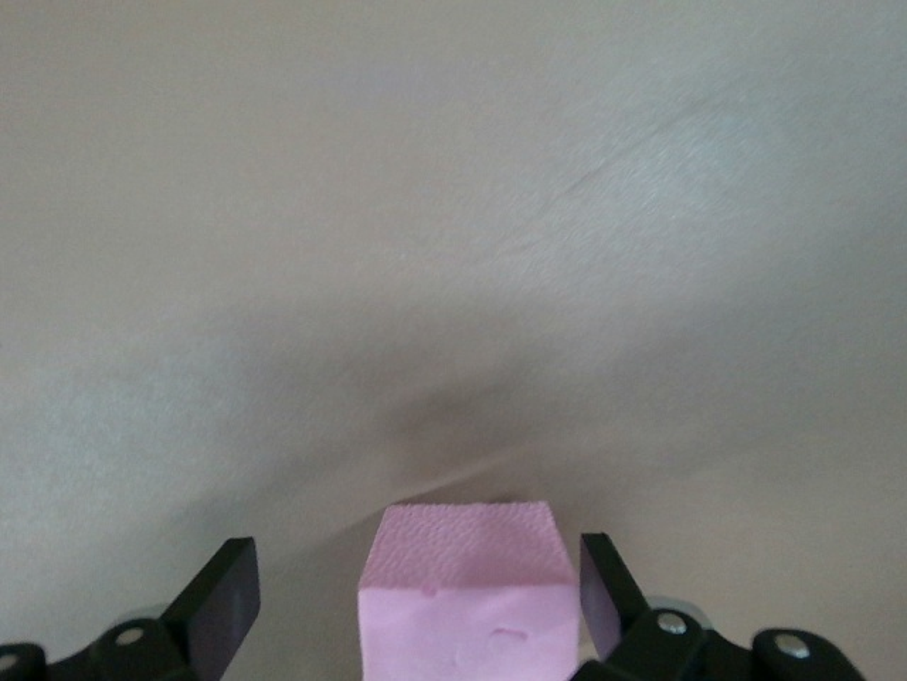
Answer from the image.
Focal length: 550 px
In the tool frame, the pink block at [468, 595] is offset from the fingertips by 1 cm to the right, 1 cm down and 2 cm back.
